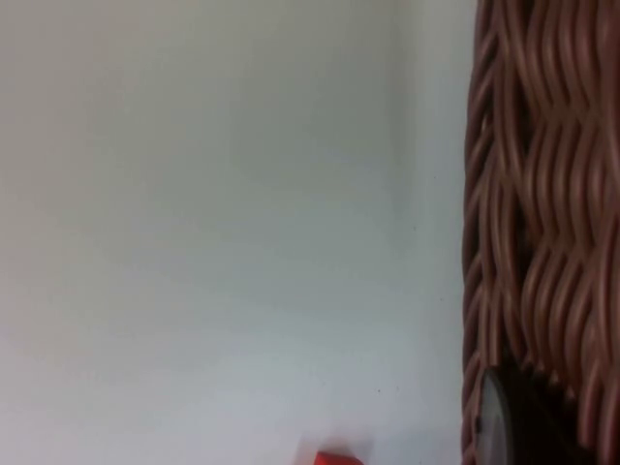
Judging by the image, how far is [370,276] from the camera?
13.65 inches

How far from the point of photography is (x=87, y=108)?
0.28 m

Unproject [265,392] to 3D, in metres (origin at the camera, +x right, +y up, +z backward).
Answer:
(-0.026, -0.082, -0.328)

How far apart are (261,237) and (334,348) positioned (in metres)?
0.08

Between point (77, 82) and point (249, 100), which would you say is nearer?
point (77, 82)

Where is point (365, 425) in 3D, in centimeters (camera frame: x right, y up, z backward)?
(3.1, -10.9, -35.7)

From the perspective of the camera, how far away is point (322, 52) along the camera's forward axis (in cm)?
31.9

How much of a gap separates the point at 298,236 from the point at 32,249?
0.430 ft

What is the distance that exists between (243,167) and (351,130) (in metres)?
0.07

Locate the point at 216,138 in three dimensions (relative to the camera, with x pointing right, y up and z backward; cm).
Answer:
(-4.9, 5.3, -30.1)

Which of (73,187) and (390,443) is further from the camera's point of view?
(390,443)

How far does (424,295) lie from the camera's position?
364mm

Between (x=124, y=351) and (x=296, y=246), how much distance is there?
103 mm

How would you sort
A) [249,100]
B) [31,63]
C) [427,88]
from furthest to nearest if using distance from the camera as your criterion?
[427,88] > [249,100] > [31,63]

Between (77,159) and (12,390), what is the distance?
0.11 m

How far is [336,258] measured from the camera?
1.103 ft

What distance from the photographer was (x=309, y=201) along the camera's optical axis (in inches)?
12.81

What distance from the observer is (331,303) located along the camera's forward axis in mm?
338

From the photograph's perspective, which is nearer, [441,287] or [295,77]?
[295,77]

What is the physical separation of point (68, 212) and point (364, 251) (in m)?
0.16

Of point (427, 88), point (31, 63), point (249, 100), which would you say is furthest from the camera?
point (427, 88)

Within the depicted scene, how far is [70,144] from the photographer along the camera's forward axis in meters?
0.27

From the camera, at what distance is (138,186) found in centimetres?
28.8
